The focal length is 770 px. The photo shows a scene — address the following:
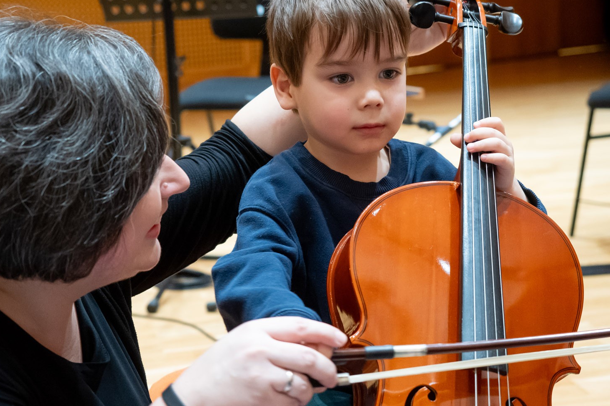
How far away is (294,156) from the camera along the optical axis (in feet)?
3.71

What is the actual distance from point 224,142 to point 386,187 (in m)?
0.27

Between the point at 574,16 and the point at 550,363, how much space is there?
26.2 ft

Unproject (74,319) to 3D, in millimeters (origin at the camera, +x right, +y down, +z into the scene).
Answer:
(-276, 139, 923)

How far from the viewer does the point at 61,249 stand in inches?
29.0

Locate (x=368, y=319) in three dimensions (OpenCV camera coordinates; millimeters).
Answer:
(74, 137, 901)

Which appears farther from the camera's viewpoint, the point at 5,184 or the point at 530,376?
the point at 530,376

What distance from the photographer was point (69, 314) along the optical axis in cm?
88

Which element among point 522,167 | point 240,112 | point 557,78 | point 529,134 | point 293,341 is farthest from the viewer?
point 557,78

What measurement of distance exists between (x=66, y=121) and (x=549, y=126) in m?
4.81

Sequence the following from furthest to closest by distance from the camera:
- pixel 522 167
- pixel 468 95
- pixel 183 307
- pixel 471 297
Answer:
pixel 522 167, pixel 183 307, pixel 468 95, pixel 471 297

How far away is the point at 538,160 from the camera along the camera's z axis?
431 cm

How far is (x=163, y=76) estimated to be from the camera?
247 inches

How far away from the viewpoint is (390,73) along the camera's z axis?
3.71 ft

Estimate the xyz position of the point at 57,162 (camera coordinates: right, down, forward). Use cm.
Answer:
(-23, -4, 71)

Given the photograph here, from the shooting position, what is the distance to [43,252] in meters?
0.73

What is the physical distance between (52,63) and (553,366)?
66cm

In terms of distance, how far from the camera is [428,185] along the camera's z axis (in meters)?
1.03

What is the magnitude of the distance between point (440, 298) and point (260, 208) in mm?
268

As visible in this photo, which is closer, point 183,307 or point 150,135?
point 150,135

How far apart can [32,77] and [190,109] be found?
8.34 ft

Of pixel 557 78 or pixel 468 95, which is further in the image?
pixel 557 78

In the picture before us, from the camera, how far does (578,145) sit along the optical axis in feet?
15.2
